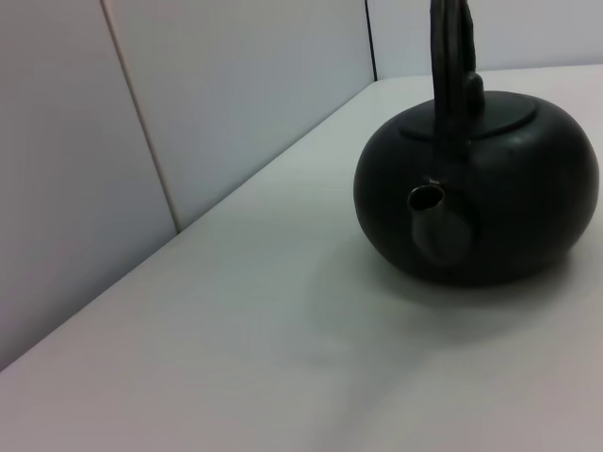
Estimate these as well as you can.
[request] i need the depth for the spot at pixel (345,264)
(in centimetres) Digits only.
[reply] 37.1
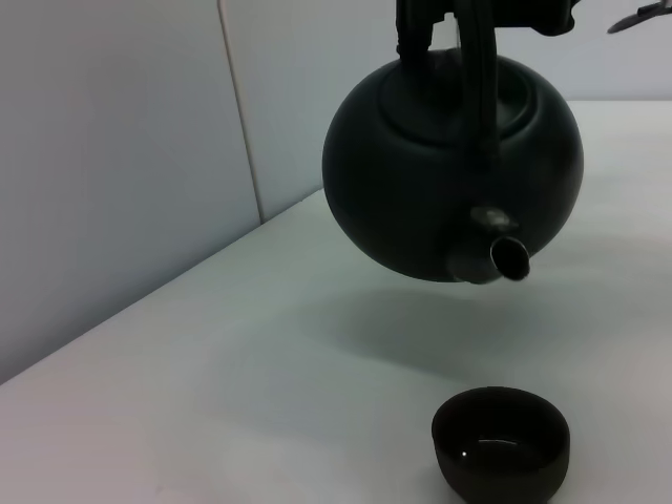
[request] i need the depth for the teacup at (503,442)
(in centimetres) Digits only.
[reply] 26.9
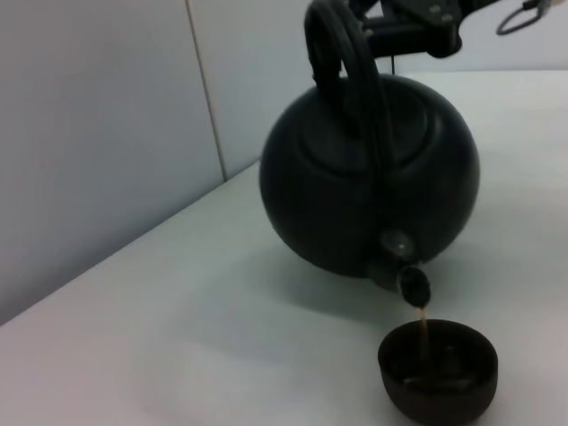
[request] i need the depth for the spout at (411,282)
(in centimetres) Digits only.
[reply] 24.1
